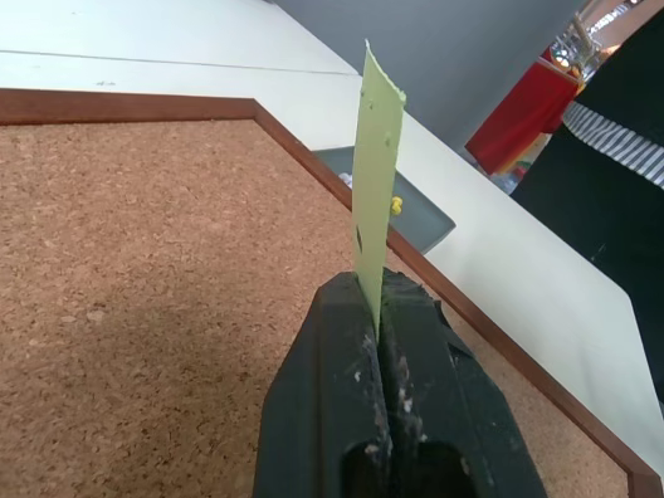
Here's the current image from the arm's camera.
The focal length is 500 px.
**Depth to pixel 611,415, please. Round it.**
It's 31 centimetres away.

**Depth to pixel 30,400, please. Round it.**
It's 11 centimetres away.

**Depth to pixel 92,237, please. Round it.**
It's 15 centimetres away.

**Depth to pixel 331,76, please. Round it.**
It's 54 centimetres away.

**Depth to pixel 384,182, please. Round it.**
It's 8 centimetres away.

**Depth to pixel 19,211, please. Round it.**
It's 14 centimetres away.

